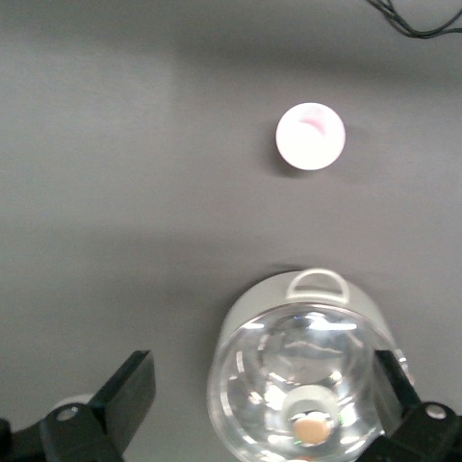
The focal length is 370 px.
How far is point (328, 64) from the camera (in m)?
0.501
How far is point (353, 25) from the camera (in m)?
0.492
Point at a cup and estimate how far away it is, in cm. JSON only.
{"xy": [309, 136], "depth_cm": 51.1}
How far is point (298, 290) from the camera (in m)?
0.451
